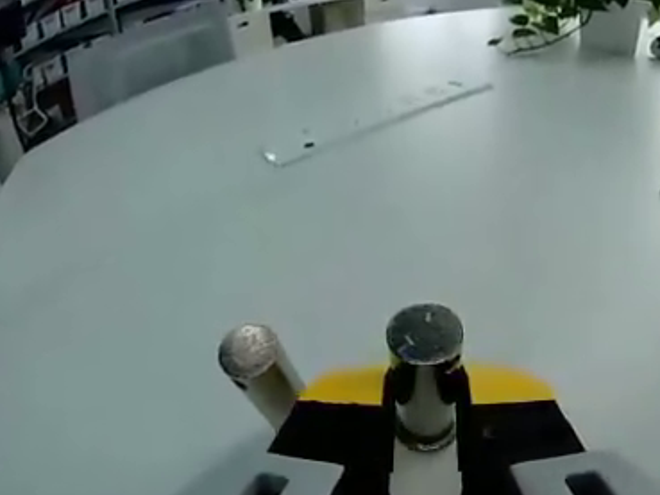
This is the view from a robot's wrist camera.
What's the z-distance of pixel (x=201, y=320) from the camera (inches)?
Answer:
8.2 in.
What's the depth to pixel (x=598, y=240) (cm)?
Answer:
18.9 cm.
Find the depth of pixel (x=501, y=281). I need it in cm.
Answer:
18.7 cm.
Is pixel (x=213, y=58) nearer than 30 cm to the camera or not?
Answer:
No.
